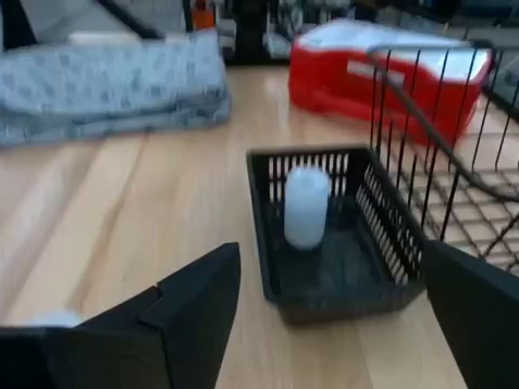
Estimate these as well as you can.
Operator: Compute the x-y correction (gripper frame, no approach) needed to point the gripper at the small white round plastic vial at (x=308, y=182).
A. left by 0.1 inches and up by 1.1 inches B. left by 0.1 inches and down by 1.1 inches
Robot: B
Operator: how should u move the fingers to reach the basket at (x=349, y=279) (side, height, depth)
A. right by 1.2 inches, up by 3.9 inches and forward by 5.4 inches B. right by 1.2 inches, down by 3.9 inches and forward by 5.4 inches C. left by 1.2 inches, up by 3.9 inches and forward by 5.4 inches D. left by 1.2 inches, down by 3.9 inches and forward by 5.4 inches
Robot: B
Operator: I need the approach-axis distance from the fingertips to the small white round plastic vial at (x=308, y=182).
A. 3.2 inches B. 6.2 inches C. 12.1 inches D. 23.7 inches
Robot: B
